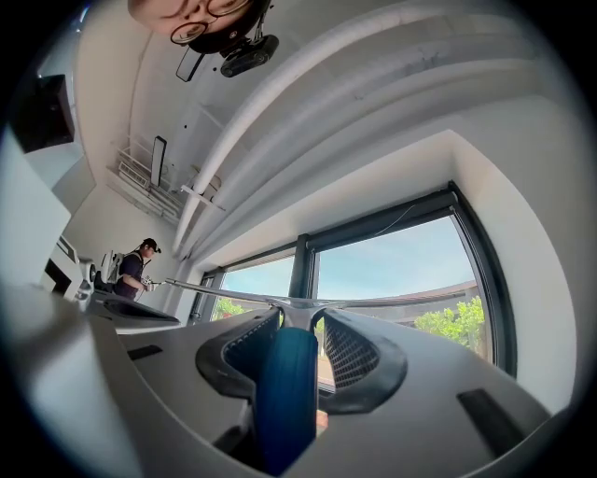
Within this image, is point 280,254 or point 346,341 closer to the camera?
point 346,341

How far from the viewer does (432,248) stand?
0.543 m

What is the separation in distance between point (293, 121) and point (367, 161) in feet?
1.246

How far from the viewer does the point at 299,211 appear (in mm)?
770

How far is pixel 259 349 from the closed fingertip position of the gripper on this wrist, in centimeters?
4.1

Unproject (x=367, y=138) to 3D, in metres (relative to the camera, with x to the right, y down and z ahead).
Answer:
(0.302, -0.456, 0.532)

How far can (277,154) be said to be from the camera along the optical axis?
697 mm

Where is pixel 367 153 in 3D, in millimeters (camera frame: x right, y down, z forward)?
(276, -349, 498)

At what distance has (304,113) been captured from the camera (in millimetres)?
498

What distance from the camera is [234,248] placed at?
4.323 feet

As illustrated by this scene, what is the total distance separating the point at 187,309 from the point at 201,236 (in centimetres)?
157.4

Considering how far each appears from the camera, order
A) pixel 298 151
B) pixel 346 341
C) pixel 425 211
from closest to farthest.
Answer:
pixel 346 341
pixel 425 211
pixel 298 151

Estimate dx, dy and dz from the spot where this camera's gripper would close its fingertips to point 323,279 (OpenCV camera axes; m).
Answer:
(0.154, 0.222, 0.802)

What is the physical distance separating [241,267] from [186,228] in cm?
91.9

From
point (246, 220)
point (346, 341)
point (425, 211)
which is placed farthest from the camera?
point (246, 220)

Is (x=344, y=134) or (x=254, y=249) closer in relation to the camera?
(x=344, y=134)

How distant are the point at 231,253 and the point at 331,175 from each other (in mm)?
1309

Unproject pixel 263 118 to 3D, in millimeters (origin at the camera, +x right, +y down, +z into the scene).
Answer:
(-189, -605, 571)

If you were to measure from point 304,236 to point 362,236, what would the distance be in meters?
0.381

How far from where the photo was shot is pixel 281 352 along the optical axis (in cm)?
8.2

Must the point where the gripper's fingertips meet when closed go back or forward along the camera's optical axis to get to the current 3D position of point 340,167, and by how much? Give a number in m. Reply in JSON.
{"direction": "forward", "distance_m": 0.476}

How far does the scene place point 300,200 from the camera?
0.699m

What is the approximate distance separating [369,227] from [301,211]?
1.203 ft

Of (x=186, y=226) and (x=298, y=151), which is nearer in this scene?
(x=298, y=151)

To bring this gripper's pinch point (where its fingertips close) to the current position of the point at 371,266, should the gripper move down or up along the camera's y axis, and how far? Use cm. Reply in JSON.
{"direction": "down", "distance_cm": 10.9}

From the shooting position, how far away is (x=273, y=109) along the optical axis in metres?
0.531

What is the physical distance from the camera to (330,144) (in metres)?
0.625
